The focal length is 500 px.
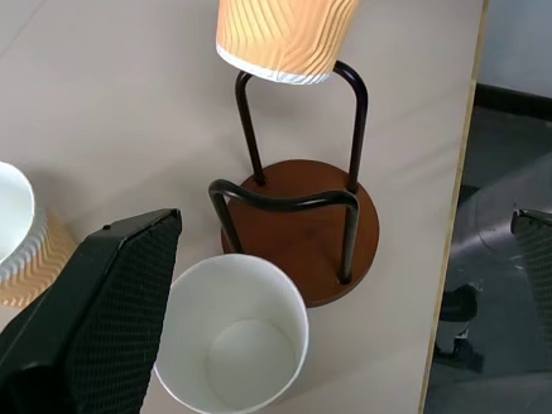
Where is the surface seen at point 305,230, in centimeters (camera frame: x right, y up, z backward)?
(2.0, -1.6, -33.8)

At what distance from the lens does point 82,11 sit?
46.1cm

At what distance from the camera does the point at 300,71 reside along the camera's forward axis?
0.208m

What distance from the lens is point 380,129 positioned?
1.237ft

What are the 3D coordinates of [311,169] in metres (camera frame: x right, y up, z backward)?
(0.026, 0.027, -0.358)

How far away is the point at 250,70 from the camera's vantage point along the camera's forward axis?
0.691ft

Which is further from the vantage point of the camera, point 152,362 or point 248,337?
point 248,337

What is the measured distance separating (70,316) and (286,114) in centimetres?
33.7

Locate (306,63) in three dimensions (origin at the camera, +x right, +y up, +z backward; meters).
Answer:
(0.013, 0.061, -0.207)

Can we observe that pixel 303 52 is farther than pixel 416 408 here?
No

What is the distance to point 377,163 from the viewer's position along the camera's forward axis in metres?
0.364

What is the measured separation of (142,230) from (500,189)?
0.521m

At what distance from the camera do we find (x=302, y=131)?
1.246 ft

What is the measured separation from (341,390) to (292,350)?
0.129 ft

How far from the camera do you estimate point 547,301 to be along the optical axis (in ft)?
0.299

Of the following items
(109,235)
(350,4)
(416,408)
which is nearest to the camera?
(109,235)

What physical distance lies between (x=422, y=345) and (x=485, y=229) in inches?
11.26

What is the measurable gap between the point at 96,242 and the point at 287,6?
0.144 m

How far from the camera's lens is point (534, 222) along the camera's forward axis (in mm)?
96

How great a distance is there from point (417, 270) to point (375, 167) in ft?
0.272

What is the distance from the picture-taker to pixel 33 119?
16.12 inches

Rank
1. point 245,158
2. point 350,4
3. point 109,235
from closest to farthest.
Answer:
1. point 109,235
2. point 350,4
3. point 245,158

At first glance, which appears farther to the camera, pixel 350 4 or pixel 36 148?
pixel 36 148
